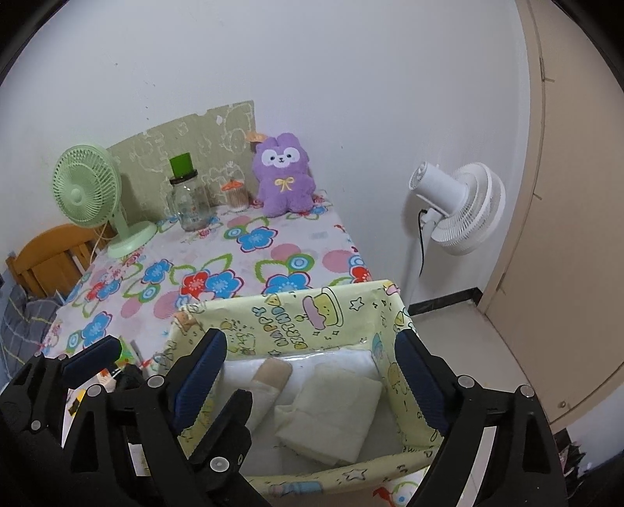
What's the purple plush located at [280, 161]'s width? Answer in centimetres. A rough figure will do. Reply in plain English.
That'd be about 12 centimetres.
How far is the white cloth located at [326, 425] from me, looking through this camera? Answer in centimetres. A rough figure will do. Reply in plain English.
It's about 16 centimetres away.
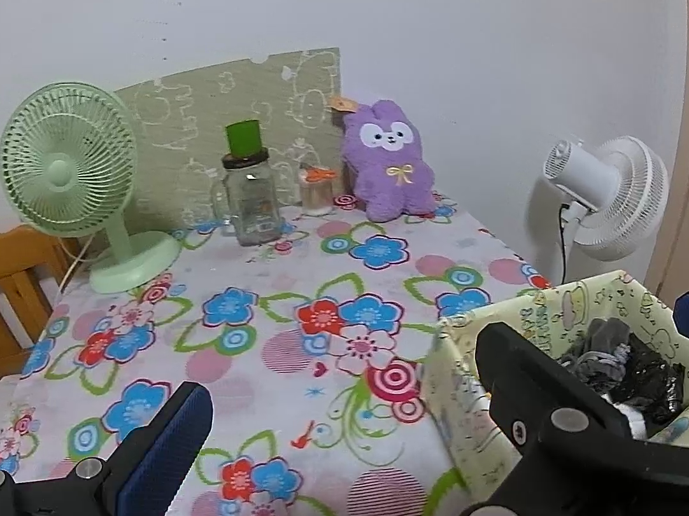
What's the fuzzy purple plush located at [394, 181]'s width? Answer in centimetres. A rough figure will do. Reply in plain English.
That'd be about 12 centimetres.
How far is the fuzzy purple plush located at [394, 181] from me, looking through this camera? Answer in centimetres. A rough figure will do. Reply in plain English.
It's about 61 centimetres away.
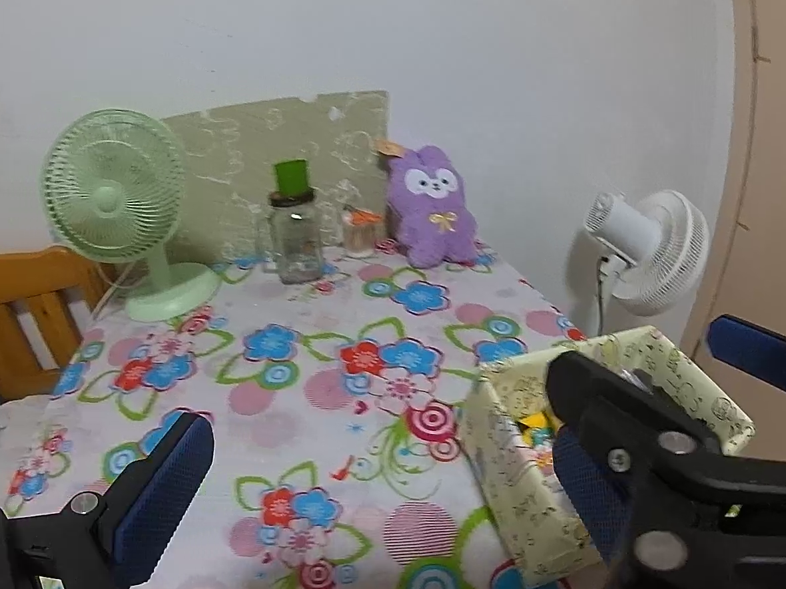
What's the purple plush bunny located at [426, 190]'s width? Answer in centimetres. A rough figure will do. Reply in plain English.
That'd be about 11 centimetres.
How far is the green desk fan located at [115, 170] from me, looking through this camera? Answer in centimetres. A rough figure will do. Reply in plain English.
It's about 41 centimetres away.
